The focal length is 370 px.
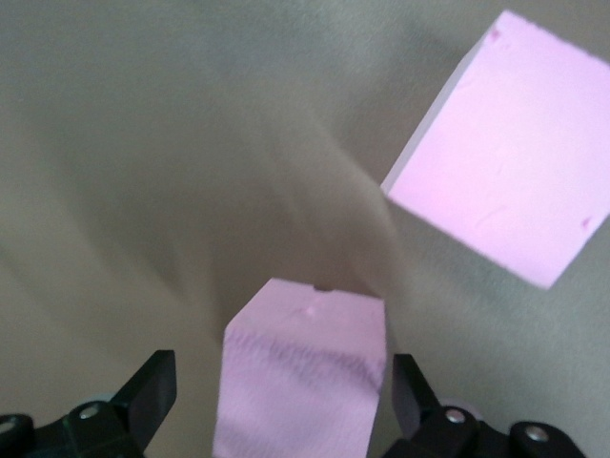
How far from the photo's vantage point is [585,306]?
172 mm

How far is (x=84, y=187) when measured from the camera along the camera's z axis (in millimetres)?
204

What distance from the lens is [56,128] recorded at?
200 mm

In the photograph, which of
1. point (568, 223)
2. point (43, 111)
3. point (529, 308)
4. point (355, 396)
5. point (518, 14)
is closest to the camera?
point (568, 223)

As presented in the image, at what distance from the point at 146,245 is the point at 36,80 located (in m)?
0.105

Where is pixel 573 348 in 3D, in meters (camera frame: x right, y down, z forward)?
(0.128, 0.056, 0.176)

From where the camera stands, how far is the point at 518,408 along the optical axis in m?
0.186

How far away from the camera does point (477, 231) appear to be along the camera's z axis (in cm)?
11.6

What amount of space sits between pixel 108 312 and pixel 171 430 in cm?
8.2

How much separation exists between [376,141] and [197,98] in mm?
91

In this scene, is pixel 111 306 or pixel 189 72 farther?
pixel 111 306

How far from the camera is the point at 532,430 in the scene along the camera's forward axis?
0.096m

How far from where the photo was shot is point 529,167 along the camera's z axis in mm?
110

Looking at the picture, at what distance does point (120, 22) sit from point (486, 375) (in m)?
0.256

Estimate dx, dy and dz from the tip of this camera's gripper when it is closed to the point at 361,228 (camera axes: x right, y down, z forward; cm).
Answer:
(3.7, -6.5, 1.8)

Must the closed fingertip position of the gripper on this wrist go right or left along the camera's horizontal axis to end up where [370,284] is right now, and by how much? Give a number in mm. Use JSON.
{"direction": "right", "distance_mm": 42}

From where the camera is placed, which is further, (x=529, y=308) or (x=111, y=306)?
(x=111, y=306)

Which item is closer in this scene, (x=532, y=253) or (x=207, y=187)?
(x=532, y=253)

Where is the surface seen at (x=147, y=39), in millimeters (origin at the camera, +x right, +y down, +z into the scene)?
(-80, -96, 183)

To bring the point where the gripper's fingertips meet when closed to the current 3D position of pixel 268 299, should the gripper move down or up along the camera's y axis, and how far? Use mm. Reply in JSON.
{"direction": "up", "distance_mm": 33}

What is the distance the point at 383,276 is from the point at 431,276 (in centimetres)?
2.3

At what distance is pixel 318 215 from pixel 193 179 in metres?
0.068

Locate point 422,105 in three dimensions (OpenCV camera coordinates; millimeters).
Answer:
(52, -58, 167)

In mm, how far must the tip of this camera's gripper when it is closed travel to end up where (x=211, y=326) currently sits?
62

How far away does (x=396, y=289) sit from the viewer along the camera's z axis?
7.28 inches

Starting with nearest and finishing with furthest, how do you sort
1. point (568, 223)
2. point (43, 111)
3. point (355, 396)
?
point (568, 223), point (355, 396), point (43, 111)

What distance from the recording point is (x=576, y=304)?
6.78 inches
